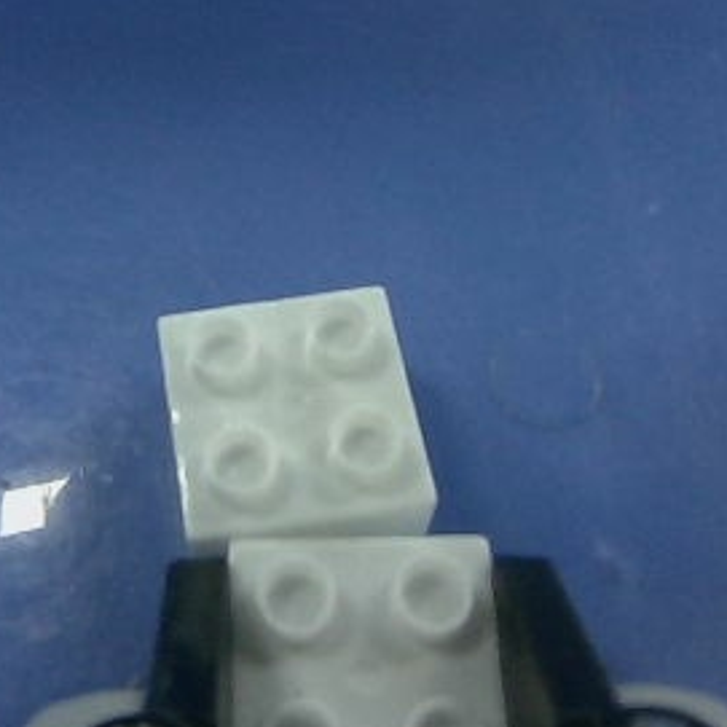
Q1. From this photo, how wide is the block at (291, 395)?
1. 1.2 centimetres 2. 1.9 centimetres 3. 3.1 centimetres 4. 0.7 centimetres
A1. 3. 3.1 centimetres

Q2. How far back from the lens is the block at (291, 395)?
1. 16.5 centimetres 2. 7.8 centimetres 3. 3.7 centimetres
A2. 1. 16.5 centimetres

